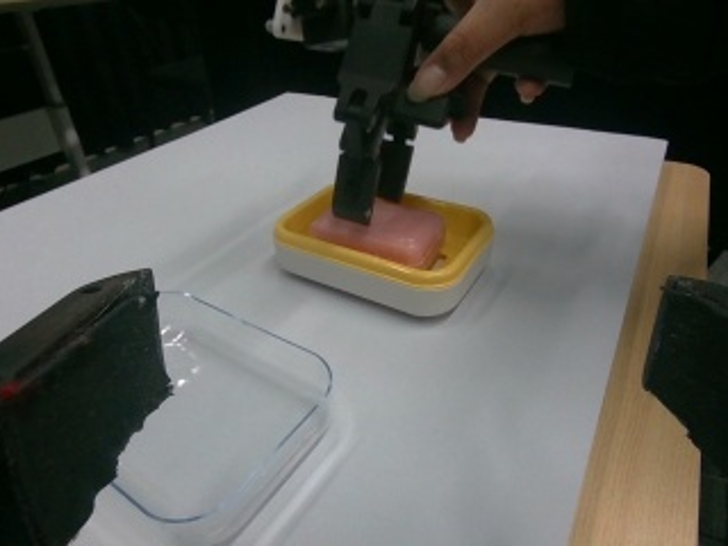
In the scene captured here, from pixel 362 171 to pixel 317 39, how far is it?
0.078 m

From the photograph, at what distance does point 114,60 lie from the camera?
2.189 metres

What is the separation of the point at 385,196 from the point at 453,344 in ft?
0.391

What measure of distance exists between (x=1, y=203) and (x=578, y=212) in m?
2.297

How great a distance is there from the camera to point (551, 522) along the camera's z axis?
0.193 m

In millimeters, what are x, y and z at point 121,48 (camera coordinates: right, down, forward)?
(-1094, -1012, 2201)

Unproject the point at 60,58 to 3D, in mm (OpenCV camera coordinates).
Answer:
(-1256, -890, 2011)

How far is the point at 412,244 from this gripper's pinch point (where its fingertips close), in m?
0.181

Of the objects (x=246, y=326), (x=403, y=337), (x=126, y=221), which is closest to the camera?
(x=246, y=326)

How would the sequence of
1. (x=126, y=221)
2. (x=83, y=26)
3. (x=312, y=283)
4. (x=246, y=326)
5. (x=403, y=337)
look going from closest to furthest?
(x=246, y=326) < (x=403, y=337) < (x=312, y=283) < (x=126, y=221) < (x=83, y=26)

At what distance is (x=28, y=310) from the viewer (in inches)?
12.51

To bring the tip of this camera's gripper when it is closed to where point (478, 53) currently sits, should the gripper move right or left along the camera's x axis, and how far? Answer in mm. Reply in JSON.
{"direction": "right", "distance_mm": 47}

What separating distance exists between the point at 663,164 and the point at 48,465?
557 millimetres

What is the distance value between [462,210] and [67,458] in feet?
0.976

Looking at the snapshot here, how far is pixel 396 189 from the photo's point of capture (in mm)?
341

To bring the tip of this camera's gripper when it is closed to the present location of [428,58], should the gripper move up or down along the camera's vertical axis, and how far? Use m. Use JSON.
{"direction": "up", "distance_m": 0.115}

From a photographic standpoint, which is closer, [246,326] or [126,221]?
[246,326]

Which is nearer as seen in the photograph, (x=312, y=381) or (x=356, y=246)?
(x=312, y=381)

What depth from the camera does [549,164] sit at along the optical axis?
48.5 centimetres

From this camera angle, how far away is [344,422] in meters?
0.236

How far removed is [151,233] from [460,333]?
0.864ft

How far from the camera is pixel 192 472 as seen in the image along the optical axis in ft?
0.707

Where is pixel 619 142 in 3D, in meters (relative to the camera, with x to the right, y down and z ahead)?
(0.275, -0.141, 0.532)

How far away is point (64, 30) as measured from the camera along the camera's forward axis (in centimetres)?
199.8

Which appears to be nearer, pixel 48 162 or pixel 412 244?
pixel 412 244

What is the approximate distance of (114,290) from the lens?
0.259 ft

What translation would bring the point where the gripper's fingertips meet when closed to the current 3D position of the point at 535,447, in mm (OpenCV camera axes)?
(69, 70, 108)
